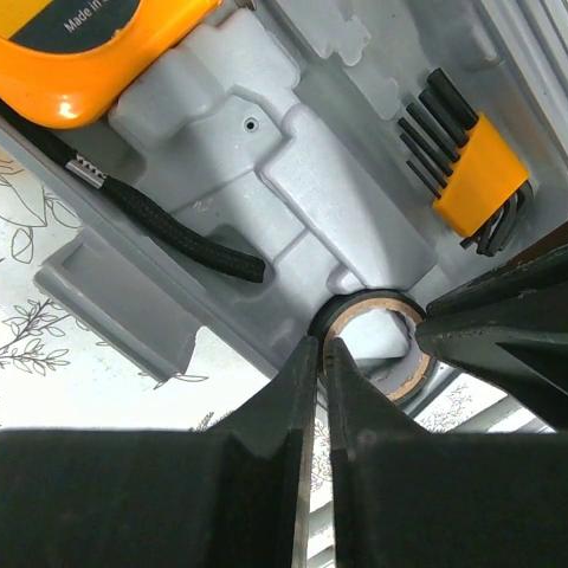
The tape roll at x=401, y=381 — left of the gripper or not? Reply YES or NO. NO.
Distance from the jaw tips to the tape measure at x=59, y=59 along the approach axis in centimeters? Round it. 2 centimetres.
From the wrist camera, does the tape measure at x=59, y=59 show up left or right of the gripper? Left.
What's the z-distance of the tape roll at x=401, y=381 from the camera in centimeters? Round it. 16 centimetres.
